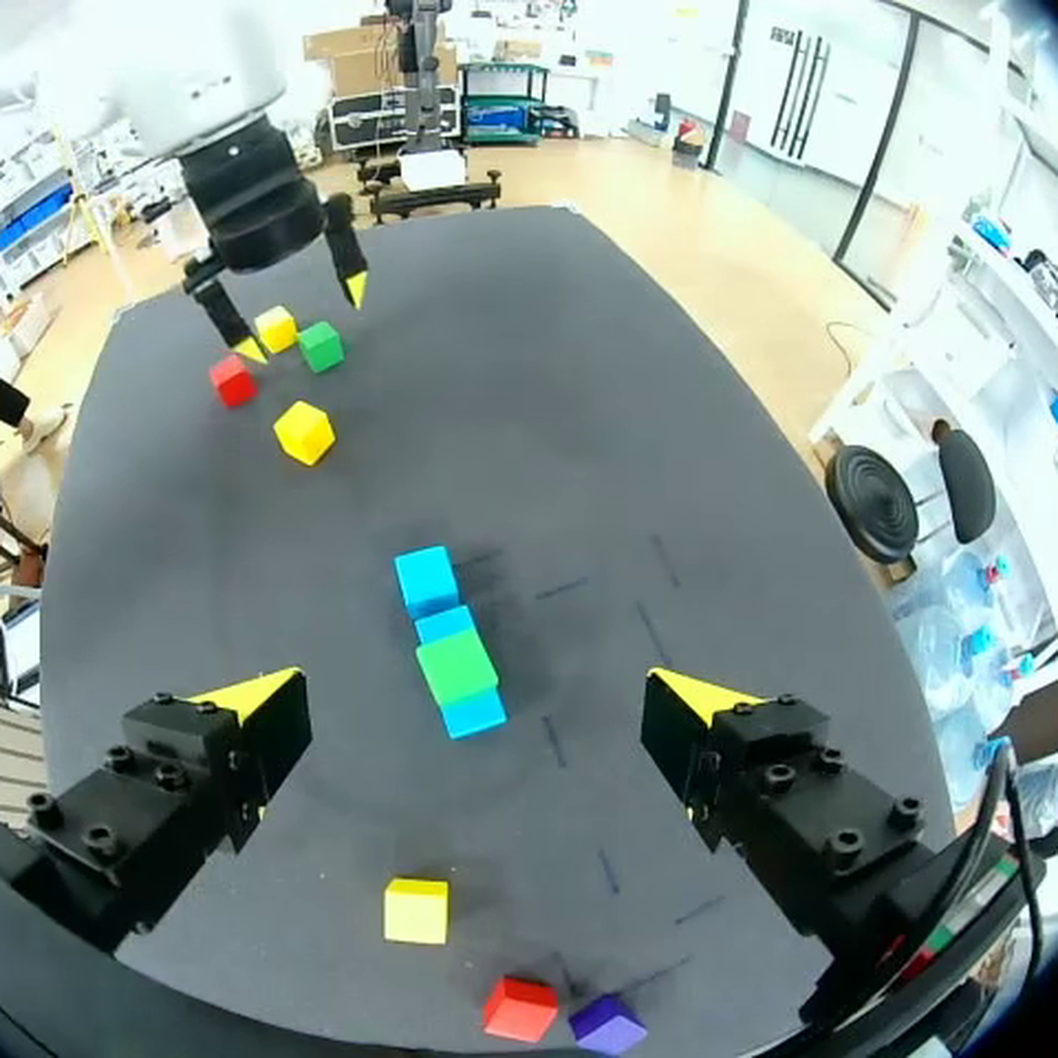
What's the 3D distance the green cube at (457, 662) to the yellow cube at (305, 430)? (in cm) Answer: 20.0cm
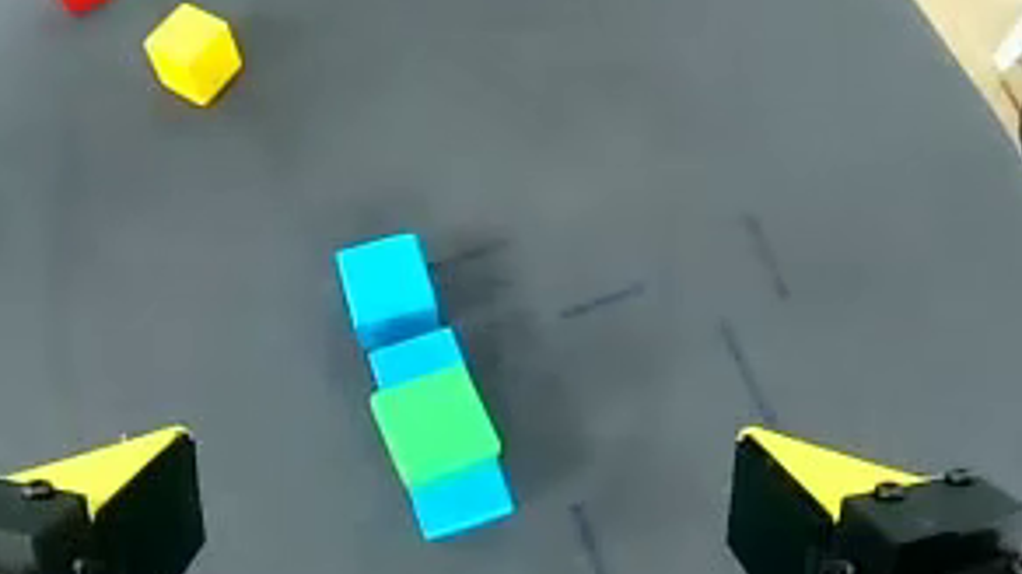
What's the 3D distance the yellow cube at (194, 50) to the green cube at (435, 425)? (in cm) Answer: 20.2cm
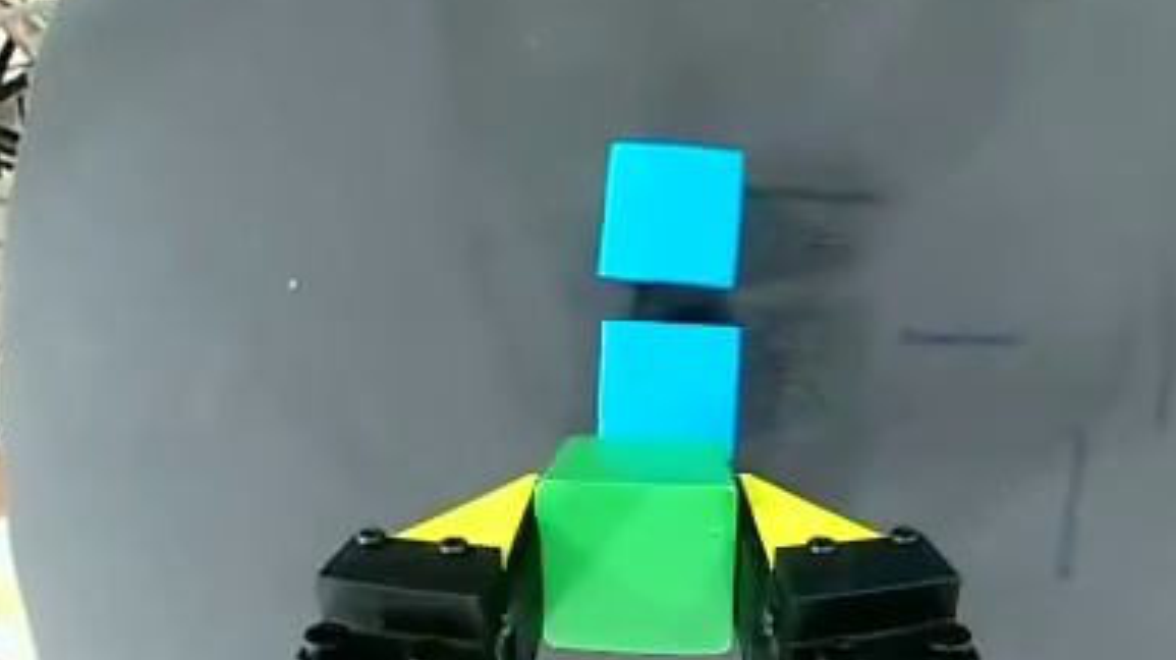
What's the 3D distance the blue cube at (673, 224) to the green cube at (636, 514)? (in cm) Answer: 6.8cm
